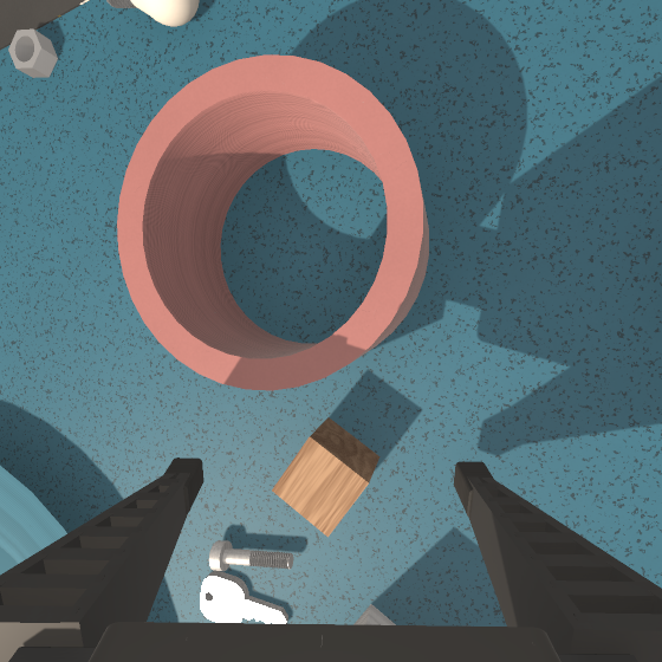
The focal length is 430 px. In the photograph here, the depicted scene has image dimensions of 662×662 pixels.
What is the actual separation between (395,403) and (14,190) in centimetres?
20.4

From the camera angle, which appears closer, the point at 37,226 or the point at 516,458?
the point at 516,458

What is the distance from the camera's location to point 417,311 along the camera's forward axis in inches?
6.30

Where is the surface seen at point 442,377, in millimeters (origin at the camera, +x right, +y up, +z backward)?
(42, -17, -159)

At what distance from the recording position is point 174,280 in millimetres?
144

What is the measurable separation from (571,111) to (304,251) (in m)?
0.103

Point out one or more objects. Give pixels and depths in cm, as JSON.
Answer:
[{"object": "bolt", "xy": [248, 557], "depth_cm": 17.6}, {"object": "cube", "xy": [326, 475], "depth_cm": 14.7}, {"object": "key", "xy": [235, 602], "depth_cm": 18.4}, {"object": "nut", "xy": [25, 51], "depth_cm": 19.3}]

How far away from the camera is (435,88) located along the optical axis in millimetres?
153

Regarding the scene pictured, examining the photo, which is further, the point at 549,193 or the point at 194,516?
the point at 194,516

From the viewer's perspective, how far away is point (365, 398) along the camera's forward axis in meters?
0.167

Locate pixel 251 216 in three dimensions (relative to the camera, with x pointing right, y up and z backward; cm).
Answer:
(-3.3, 4.7, -17.4)

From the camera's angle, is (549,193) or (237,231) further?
(237,231)

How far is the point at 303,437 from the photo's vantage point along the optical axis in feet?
0.575

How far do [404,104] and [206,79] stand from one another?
2.82 inches

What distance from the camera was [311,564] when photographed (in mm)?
178

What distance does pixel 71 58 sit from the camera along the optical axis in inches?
7.53

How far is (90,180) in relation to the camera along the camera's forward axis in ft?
0.633

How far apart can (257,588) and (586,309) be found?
0.173 metres
